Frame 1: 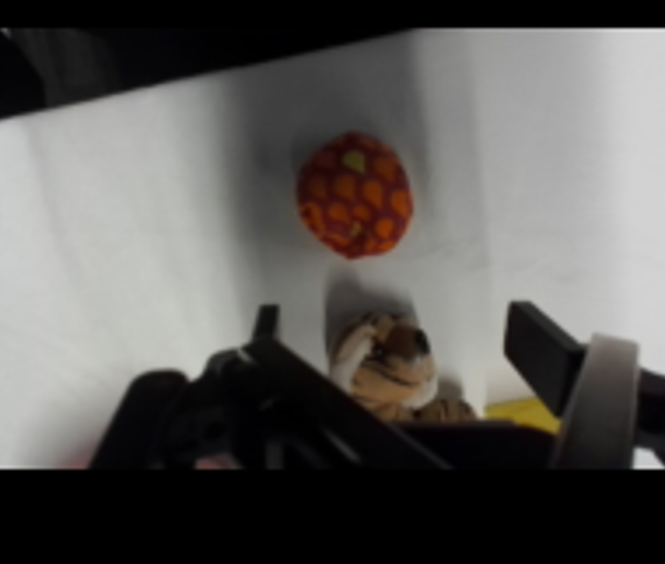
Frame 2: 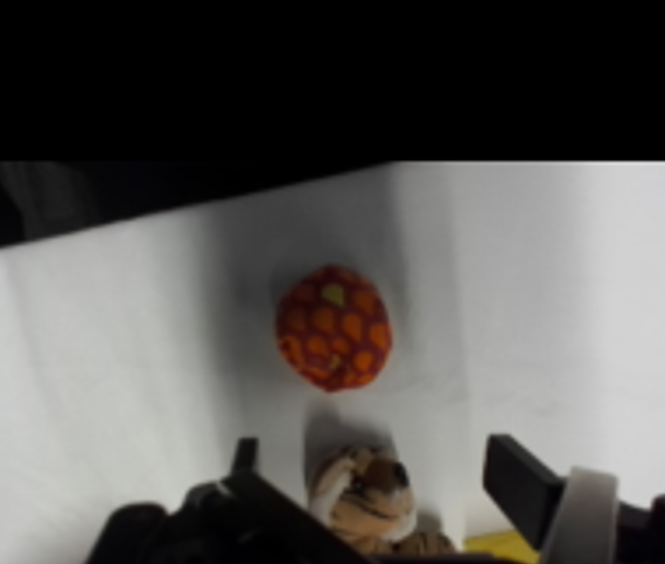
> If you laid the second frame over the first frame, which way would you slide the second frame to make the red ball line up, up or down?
up
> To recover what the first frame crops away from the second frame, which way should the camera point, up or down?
up
